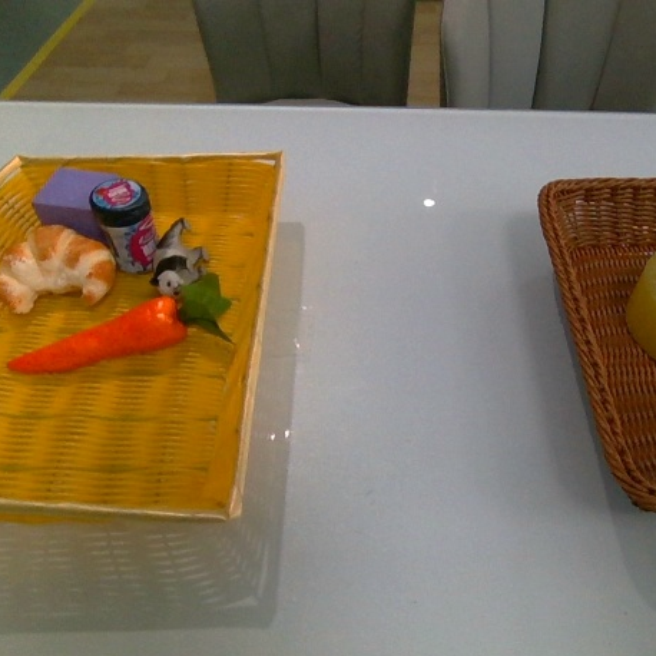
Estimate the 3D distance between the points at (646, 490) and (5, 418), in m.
0.496
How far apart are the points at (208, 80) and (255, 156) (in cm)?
87.8
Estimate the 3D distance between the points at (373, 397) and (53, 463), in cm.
25.7
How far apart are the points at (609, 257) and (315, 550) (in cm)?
39.7
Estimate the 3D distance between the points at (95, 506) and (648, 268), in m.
0.482
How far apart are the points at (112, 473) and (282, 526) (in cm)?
13.9
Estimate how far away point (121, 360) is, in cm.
48.9
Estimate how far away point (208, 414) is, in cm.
45.6
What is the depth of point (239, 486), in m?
0.358
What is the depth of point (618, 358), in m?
0.490
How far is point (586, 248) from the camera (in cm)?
57.7
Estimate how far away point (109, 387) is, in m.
0.489
